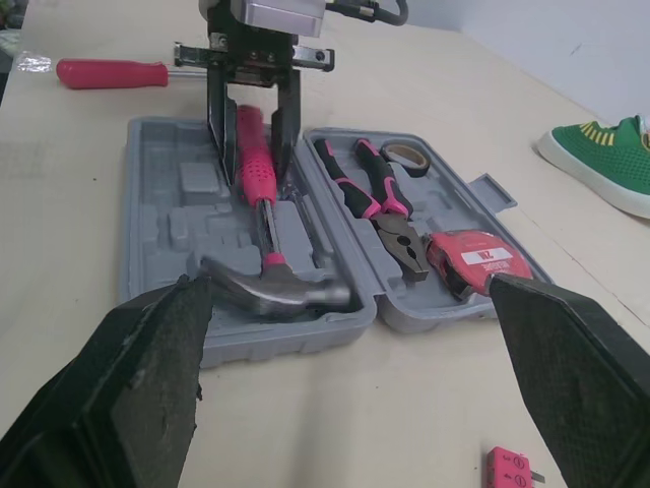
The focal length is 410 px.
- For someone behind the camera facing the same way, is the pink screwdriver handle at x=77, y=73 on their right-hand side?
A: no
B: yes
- A
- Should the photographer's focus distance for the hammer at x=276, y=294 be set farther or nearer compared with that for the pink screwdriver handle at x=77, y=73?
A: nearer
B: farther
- A
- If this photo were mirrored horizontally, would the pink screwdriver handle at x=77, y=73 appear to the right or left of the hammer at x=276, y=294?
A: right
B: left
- A
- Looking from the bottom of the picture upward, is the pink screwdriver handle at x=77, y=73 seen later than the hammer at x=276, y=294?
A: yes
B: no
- A
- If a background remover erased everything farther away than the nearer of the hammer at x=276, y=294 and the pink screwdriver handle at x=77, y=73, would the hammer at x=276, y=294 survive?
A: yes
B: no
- A
